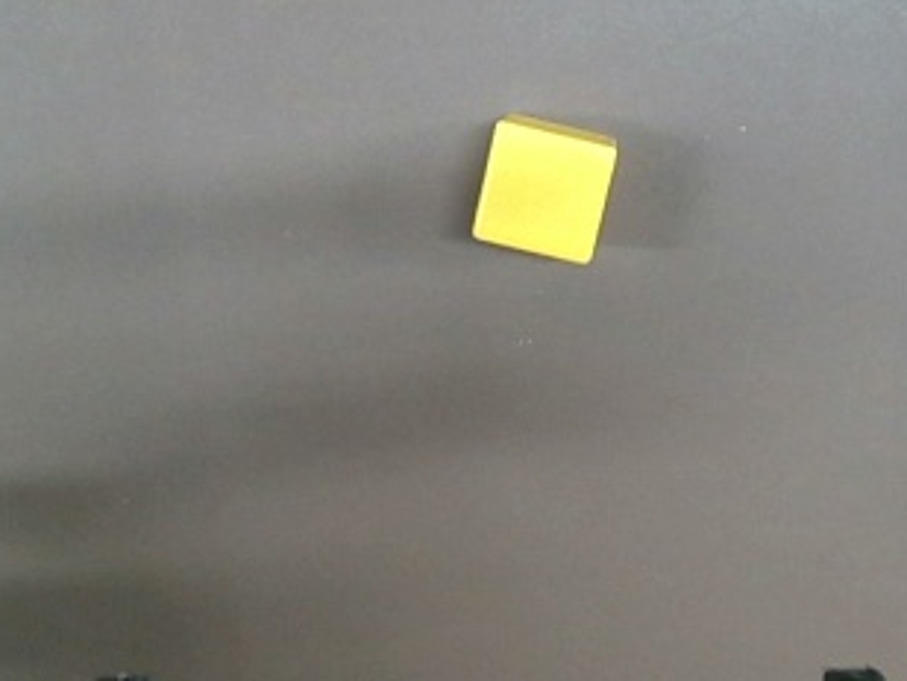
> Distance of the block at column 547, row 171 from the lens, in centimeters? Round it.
46 centimeters from the camera.
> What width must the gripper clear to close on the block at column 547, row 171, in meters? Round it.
Maybe 0.05 meters.
